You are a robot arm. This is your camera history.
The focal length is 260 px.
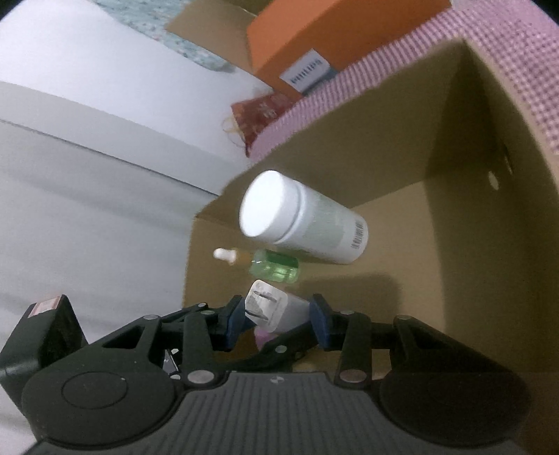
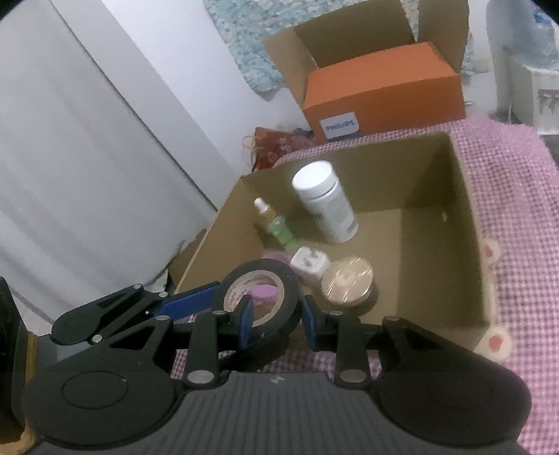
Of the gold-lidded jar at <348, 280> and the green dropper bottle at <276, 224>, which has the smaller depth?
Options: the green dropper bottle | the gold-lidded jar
the gold-lidded jar

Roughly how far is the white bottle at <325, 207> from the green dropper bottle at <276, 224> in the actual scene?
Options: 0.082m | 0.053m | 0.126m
0.082m

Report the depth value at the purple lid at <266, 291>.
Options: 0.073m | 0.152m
0.152m

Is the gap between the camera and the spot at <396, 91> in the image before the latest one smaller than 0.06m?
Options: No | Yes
No

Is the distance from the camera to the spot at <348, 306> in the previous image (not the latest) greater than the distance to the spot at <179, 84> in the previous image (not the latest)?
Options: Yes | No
No

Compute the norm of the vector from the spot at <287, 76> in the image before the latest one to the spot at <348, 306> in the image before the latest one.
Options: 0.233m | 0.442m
0.442m

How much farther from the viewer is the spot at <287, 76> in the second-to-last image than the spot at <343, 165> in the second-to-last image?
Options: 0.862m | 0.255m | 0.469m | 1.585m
0.255m

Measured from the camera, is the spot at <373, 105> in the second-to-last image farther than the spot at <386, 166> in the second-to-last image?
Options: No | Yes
No

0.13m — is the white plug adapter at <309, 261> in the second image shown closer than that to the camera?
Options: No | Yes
No

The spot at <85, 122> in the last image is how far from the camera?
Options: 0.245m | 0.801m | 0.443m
0.801m

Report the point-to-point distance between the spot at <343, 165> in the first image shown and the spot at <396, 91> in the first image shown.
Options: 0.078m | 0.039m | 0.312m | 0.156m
0.078m

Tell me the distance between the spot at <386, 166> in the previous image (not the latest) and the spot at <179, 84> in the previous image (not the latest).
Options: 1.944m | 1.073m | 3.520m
1.073m

